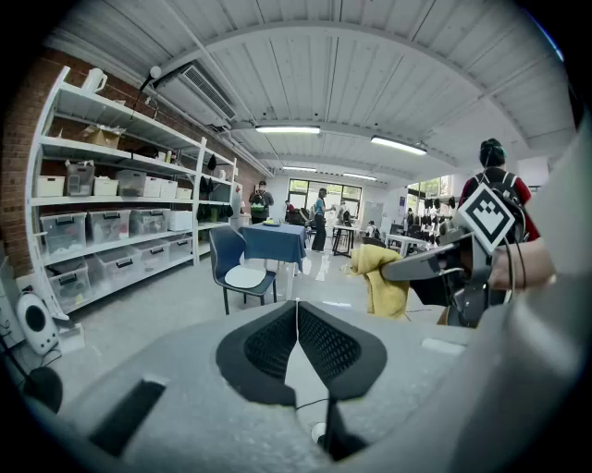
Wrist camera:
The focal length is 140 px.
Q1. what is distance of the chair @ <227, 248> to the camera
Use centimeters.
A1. Maybe 108.9 cm.

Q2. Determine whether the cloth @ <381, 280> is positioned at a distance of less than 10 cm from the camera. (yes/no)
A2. No

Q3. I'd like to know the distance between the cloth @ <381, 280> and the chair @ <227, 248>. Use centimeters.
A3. Roughly 115.4 cm.

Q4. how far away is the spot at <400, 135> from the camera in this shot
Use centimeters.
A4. Around 213.5 cm.

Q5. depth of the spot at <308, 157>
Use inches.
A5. It's roughly 172.3 in from the lens.

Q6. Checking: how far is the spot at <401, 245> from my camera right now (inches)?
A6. 98.1 in from the camera.

